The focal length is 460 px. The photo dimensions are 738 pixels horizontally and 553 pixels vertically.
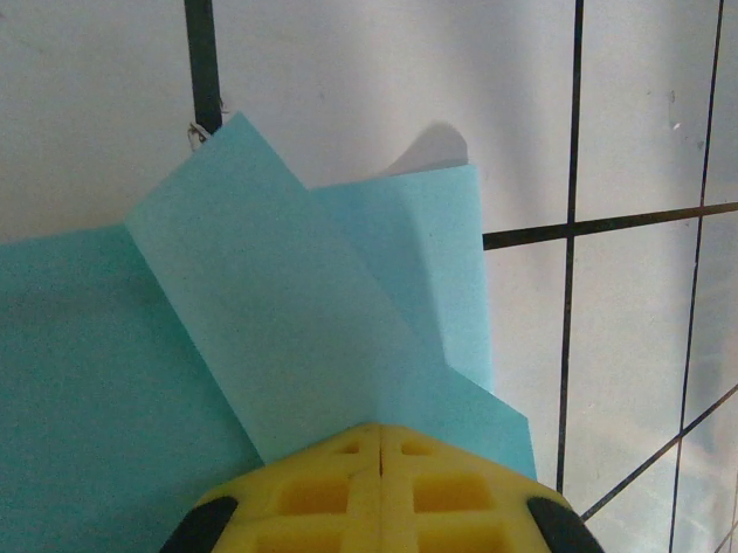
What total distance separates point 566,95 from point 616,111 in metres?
0.028

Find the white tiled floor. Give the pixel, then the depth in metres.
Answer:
[90,102], 0.059 metres

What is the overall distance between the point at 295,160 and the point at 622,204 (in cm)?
11.7

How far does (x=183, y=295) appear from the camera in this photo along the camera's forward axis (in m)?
0.066

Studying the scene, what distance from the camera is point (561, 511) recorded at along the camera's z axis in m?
0.061

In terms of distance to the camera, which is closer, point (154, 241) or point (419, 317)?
point (154, 241)

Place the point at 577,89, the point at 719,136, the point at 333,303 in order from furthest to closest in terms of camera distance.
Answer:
the point at 719,136 → the point at 577,89 → the point at 333,303

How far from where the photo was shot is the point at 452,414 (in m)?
0.104

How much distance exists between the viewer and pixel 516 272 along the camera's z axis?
11.7cm

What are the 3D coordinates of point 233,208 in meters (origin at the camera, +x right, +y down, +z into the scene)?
(-0.020, -0.010, 0.069)

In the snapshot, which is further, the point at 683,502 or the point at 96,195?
the point at 683,502

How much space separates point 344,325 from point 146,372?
1.29 inches

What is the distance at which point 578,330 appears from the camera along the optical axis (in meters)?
0.140

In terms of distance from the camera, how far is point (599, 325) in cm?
14.7

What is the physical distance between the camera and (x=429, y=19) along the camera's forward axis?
0.091m

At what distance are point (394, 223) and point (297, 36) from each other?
37 mm

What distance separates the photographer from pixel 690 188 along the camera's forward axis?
17.9cm

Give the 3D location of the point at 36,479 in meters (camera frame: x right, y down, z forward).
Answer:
(-0.044, 0.027, 0.060)
